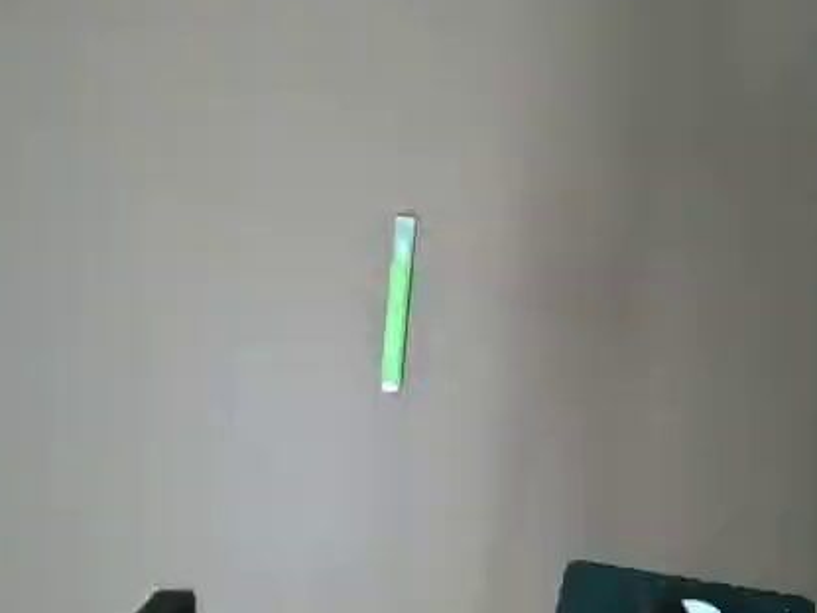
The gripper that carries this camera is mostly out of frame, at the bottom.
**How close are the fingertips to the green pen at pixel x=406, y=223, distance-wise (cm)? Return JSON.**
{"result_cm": 45}

